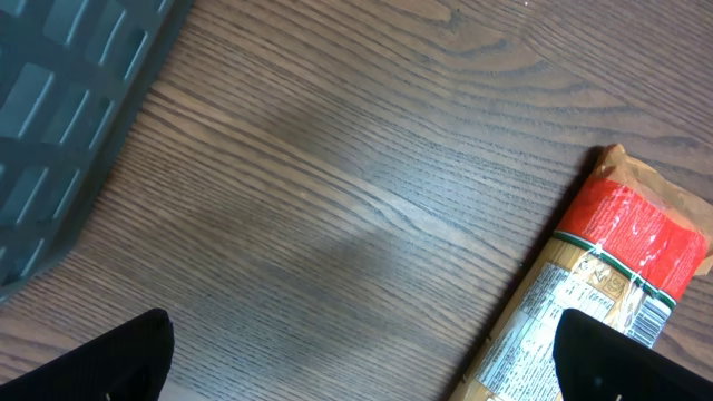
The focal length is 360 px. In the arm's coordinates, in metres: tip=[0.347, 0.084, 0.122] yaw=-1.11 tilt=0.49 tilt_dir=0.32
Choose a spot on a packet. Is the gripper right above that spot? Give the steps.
Packet: pixel (627, 250)
Where the gripper would land: (340, 260)
Gap right in the image ≈ 0.162 m
Gap up in the image ≈ 0.010 m
Image right, in the arm's axes = (cos(yaw), sin(yaw)) = (cos(-1.11), sin(-1.11)) = (0.445, -0.896)
Image up, in the arm's axes = (-sin(yaw), cos(yaw)) = (0.896, 0.445)
Move = gap right · image right + gap up · image up = 0.162 · (0.445, -0.896) + 0.010 · (0.896, 0.445) = (0.081, -0.141) m
Goal = tip + move = (0.347, 0.084) + (0.081, -0.141) = (0.428, -0.057) m
Length of the move = √(0.081² + (-0.141)²) = 0.163 m
Lined up (within 0.02 m)? 0.163 ≥ 0.02, so no
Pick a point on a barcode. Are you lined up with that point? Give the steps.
Barcode: pixel (654, 312)
Where the gripper would land: (340, 260)
Gap right in the image ≈ 0.181 m
Gap up in the image ≈ -0.026 m
Image right, in the arm's axes = (cos(yaw), sin(yaw)) = (cos(-1.11), sin(-1.11)) = (0.445, -0.896)
Image up, in the arm's axes = (-sin(yaw), cos(yaw)) = (0.896, 0.445)
Move = gap right · image right + gap up · image up = 0.181 · (0.445, -0.896) + (-0.026) · (0.896, 0.445) = (0.057, -0.174) m
Goal = tip + move = (0.347, 0.084) + (0.057, -0.174) = (0.404, -0.090) m
Length of the move = √(0.057² + (-0.174)²) = 0.183 m
Lined up (within 0.02 m)? 0.183 ≥ 0.02, so no
